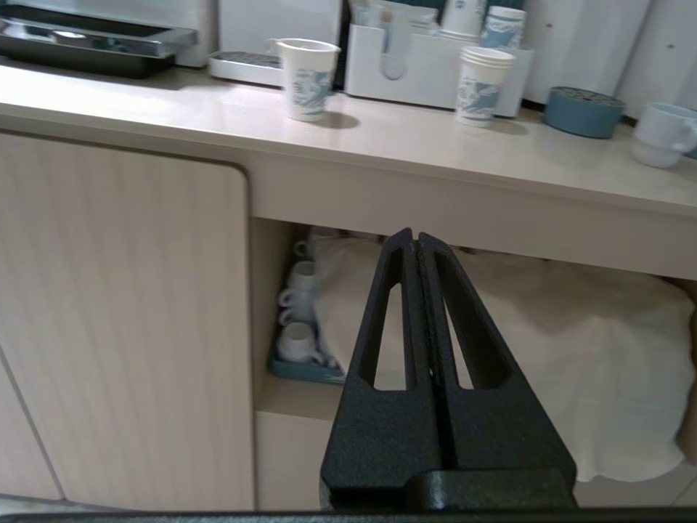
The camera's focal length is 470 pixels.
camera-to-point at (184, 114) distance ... 59 cm
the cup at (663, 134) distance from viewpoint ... 61 cm
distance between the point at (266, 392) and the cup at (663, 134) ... 74 cm
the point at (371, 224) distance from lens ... 60 cm
